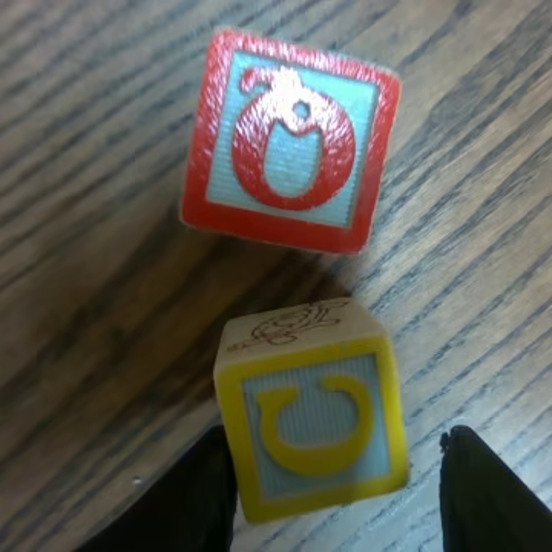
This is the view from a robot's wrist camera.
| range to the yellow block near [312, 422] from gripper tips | 0.016 metres |
